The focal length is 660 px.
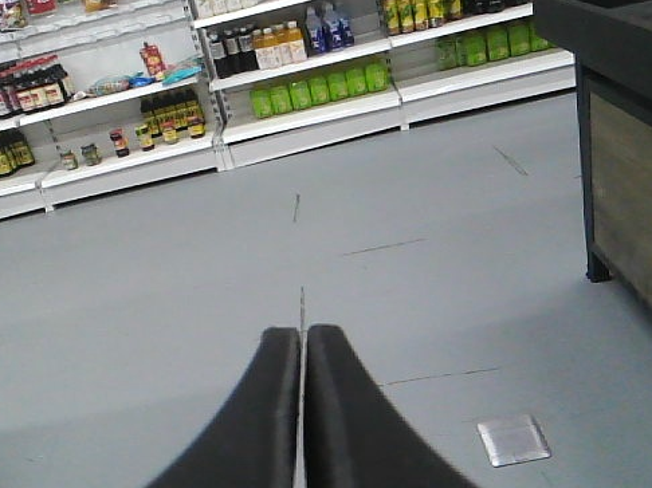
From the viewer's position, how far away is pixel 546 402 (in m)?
1.439

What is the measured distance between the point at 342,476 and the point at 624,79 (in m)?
1.264

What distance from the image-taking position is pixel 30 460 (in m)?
1.615

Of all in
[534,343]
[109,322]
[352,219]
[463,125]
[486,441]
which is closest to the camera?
[486,441]

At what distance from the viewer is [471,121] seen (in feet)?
10.292

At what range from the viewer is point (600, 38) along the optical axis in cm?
122.9

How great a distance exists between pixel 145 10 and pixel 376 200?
169.3cm

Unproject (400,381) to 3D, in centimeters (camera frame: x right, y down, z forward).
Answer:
(17.3, 32.2, 158.8)

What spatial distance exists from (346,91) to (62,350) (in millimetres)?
1931

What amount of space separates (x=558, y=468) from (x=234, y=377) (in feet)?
2.659

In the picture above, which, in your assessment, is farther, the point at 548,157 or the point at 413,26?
the point at 413,26

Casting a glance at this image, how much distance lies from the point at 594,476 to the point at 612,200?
617mm

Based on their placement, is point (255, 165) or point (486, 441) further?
point (255, 165)

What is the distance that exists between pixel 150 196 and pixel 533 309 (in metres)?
2.024

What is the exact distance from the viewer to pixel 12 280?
8.600 ft

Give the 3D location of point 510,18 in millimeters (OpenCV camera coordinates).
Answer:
(851, -1049, 3076)

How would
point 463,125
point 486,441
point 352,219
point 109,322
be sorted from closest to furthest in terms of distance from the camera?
point 486,441 < point 109,322 < point 352,219 < point 463,125

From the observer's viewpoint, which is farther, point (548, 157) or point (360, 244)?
point (548, 157)

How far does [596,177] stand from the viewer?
1.605 meters

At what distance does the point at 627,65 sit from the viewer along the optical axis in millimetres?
1147

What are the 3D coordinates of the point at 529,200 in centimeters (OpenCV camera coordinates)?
(68.4, -14.9, 227.6)

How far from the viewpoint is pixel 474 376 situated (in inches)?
61.23

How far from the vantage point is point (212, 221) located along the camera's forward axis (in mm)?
2709
